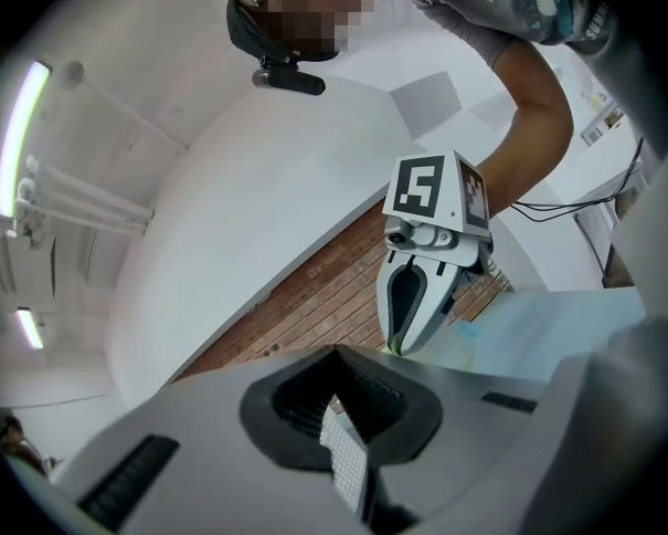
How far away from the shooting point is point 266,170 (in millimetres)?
752

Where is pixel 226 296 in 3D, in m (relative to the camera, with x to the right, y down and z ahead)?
(-0.509, 0.139, 0.710)

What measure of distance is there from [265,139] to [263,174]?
11.02 inches

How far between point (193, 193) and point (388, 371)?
141.3 cm

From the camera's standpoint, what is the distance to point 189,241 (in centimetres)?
83.8

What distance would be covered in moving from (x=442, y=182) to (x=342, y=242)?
63.7cm

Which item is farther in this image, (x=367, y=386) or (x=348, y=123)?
(x=348, y=123)

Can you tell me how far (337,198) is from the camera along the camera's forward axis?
633 mm

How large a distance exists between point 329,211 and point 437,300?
572 millimetres

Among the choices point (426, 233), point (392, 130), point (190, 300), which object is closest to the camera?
point (426, 233)

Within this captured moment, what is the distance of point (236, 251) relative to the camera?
2.378 ft

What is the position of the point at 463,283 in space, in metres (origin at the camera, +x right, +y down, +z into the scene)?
(0.143, 0.018, 0.156)

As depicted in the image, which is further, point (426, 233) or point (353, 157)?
point (353, 157)

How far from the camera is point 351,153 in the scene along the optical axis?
0.65 meters

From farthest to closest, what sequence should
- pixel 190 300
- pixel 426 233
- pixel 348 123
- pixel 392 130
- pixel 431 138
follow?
pixel 190 300 > pixel 348 123 > pixel 392 130 > pixel 431 138 > pixel 426 233

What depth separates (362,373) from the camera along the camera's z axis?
79 mm

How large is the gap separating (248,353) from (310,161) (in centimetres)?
101.7

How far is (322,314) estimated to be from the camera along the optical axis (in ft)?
2.36

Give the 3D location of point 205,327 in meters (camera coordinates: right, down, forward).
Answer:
(-0.675, 0.318, 0.727)

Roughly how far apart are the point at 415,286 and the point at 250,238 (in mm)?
738

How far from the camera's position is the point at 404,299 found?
0.18m

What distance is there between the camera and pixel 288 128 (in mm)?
772

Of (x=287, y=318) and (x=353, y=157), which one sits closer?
(x=353, y=157)
